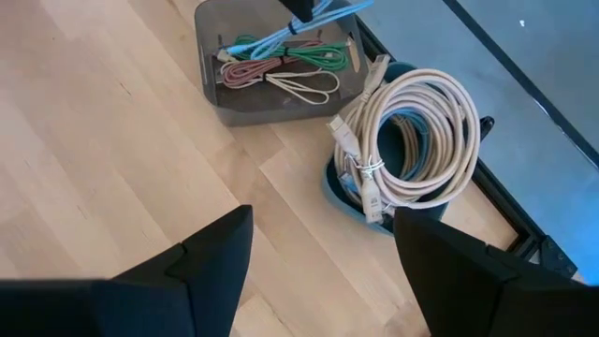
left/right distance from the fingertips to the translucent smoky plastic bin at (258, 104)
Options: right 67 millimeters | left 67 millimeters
left 67 millimeters
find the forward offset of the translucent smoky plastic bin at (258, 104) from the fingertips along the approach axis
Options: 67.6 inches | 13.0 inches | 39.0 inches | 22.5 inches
13.0 inches
